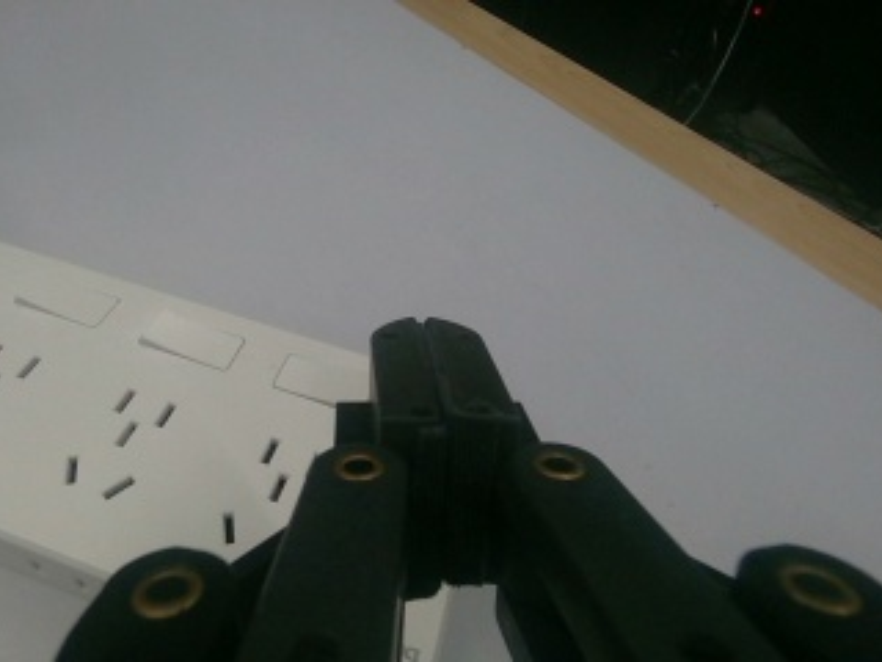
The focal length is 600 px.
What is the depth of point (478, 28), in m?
0.485
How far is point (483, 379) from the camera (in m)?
0.086
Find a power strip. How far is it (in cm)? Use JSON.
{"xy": [48, 401], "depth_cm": 16.6}
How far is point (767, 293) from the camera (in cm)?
26.1
